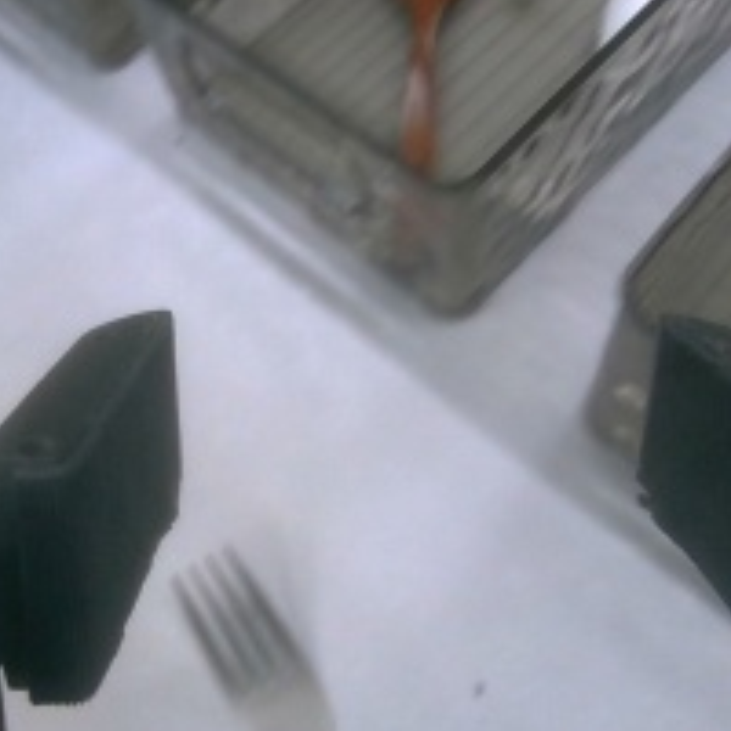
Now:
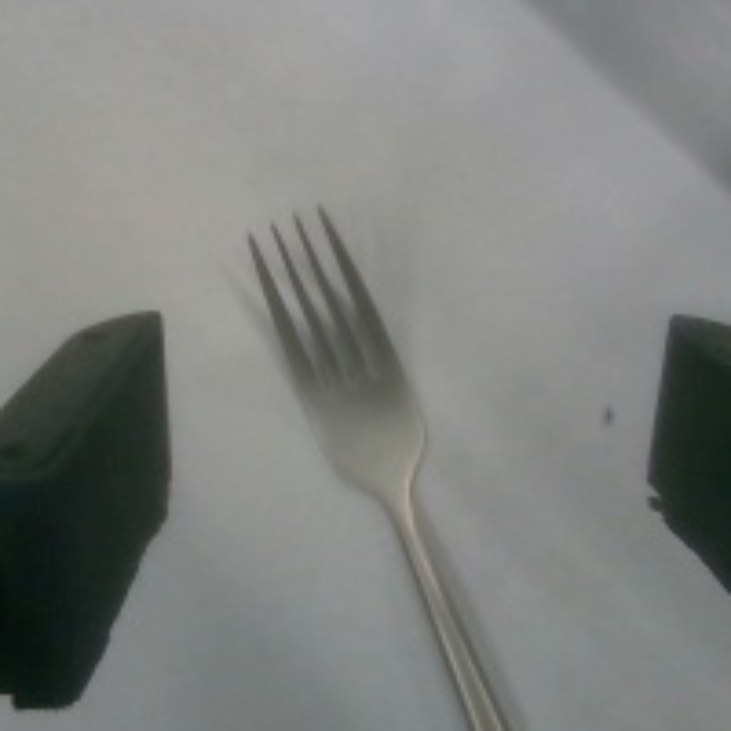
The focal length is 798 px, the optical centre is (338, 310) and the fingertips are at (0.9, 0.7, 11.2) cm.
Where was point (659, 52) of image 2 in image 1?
[485, 381]
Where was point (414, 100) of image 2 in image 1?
[302, 440]
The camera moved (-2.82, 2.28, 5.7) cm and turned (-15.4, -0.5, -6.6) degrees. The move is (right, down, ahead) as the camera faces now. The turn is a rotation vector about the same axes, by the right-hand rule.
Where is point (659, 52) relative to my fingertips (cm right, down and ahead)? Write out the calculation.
In image 1: (485, 381)
Lens distortion: small
Corrected for the turn = (485, 381) rotated by (15.4, 0.5, 6.6) degrees = (497, 182)
Parallax in x = 497 - 659 = -162 px
Pixels from centre = 497 - 338 = 159 px
Depth = (focal length * move right - pixels from centre * move ahead) / parallax = (798 * (-2.82) - 159 * 5.7) / (-162) = (-2250.36 - 906.3) / (-162) = -3156.66 / (-162) = 19.5 cm
Right of the camera = (x - centre x) * depth / focal length = (659 - 338) * 19.5 / 798 = 7.8 cm
Down from the camera = (y - centre y) * depth / focal length = (52 - 310) * 19.5 / 798 = -6.3 cm
From the fingertips = (right, down, depth) - fingertips = (7.8, -6.3, 19.5) - (0.9, 0.7, 11.2) = (6.9, -7.0, 8.3) cm
Is that point where the fingertips would close? no
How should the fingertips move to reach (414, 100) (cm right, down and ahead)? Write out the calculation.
In image 1: (302, 440)
Lens distortion: small
Corrected for the turn = (302, 440) rotated by (15.4, 0.5, 6.6) degrees = (307, 220)
Parallax in y = 220 - 100 = 120 px
Pixels from centre = 220 - 310 = -90 px
Depth = (focal length * move down - pixels from centre * move ahead) / parallax = (798 * 2.28 - (-90) * 5.7) / 120 = (1819.44 - (-513)) / 120 = 2332.44 / 120 = 19.4 cm
Right of the camera = (x - centre x) * depth / focal length = (414 - 338) * 19.4 / 798 = 1.8 cm
Down from the camera = (y - centre y) * depth / focal length = (100 - 310) * 19.4 / 798 = -5.1 cm
From the fingertips = (right, down, depth) - fingertips = (1.8, -5.1, 19.4) - (0.9, 0.7, 11.2) = (0.9, -5.8, 8.2) cm
Is that point where the fingertips would close? no
